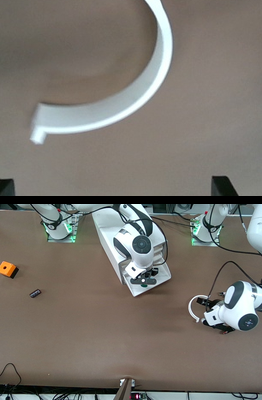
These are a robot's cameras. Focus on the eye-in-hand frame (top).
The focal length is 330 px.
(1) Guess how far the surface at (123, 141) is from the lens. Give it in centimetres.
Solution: 34.8 centimetres
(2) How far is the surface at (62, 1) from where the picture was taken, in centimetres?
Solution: 23.5 centimetres
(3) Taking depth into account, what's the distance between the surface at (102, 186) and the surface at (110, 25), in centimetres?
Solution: 21.5 centimetres
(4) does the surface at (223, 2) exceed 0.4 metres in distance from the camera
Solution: no
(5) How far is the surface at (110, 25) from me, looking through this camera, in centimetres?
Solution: 25.3 centimetres
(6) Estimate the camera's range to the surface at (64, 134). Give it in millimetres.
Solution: 330 millimetres
